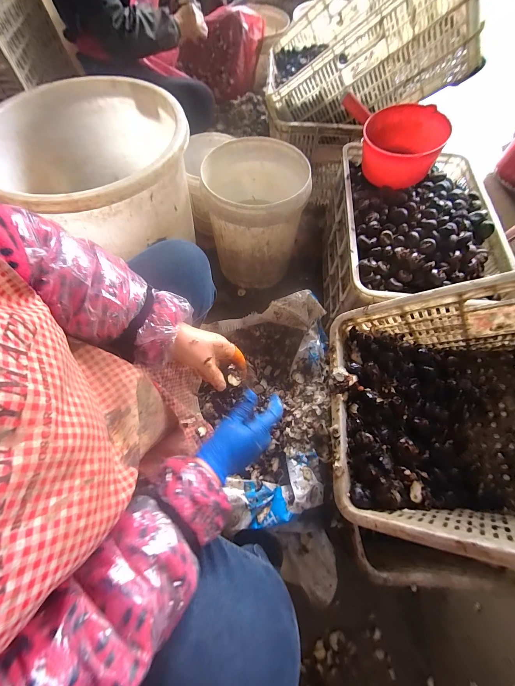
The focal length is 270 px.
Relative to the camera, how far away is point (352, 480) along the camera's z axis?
1.540 feet

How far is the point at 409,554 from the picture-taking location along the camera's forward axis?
24.80 inches

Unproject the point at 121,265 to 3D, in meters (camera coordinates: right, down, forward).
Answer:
(-0.179, -0.102, 0.352)

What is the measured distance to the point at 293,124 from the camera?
941mm

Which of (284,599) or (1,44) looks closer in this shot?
(284,599)

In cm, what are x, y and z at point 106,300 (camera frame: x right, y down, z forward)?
(-17.9, -5.1, 31.8)

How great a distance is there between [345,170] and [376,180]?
0.338 feet

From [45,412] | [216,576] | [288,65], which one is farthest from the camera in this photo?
[288,65]

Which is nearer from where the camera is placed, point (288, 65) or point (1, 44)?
point (1, 44)

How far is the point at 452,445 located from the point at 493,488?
0.350 ft

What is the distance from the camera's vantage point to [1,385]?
0.156m

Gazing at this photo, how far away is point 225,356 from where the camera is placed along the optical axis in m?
0.415

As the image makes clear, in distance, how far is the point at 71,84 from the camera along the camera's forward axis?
2.158 ft

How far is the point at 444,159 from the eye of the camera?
2.910ft

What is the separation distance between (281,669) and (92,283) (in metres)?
0.453

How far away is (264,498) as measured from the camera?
572 millimetres

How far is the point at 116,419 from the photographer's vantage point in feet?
1.012

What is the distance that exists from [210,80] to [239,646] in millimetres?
1643

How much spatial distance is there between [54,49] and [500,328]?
148.2 cm

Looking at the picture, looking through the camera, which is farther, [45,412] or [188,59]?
[188,59]

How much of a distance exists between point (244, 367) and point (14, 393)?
0.298 m

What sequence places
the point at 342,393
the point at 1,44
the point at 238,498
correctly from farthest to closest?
the point at 1,44
the point at 238,498
the point at 342,393

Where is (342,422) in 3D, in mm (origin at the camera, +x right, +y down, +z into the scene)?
(149, 141, 482)
